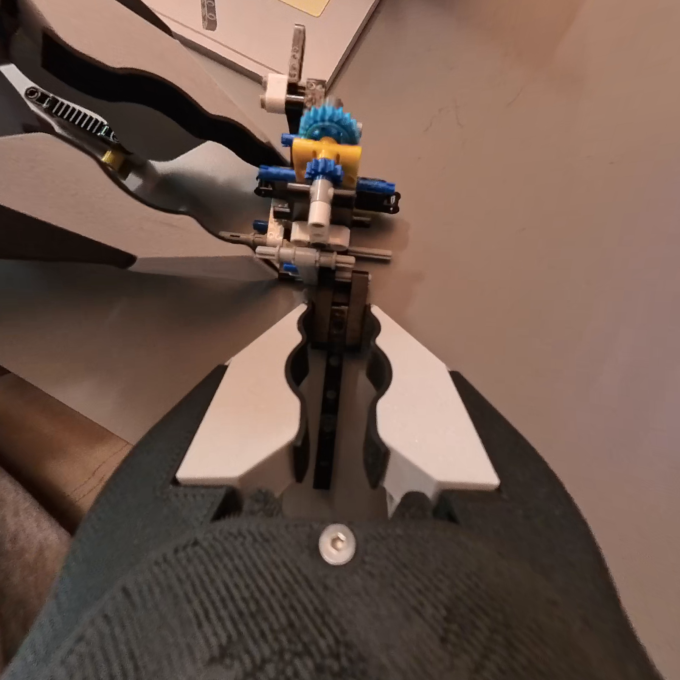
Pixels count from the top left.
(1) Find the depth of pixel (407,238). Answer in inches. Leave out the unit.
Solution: 6.3
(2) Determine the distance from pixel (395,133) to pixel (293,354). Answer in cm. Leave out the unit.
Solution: 14.3
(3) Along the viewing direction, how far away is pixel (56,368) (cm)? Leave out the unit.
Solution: 15.1
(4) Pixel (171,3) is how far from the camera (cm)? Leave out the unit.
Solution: 16.5
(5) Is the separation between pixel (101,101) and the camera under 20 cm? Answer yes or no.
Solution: Yes.
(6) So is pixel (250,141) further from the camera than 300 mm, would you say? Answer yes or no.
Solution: No.
